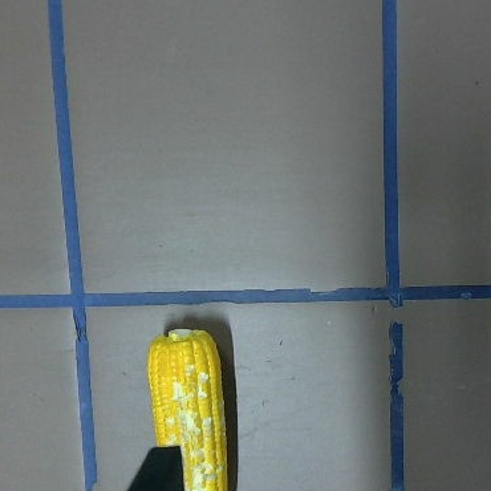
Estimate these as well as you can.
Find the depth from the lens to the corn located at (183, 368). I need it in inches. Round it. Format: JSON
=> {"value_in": 16}
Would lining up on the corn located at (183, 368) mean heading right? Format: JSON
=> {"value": false}
